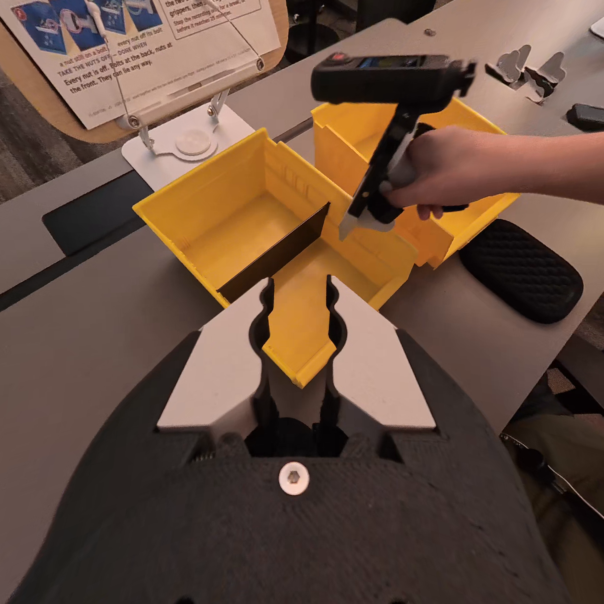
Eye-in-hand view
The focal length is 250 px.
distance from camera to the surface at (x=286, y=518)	4.5 cm
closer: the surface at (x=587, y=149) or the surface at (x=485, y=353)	the surface at (x=587, y=149)
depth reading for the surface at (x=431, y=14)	73.7 cm
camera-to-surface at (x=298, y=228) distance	34.4 cm
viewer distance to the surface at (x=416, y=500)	4.7 cm
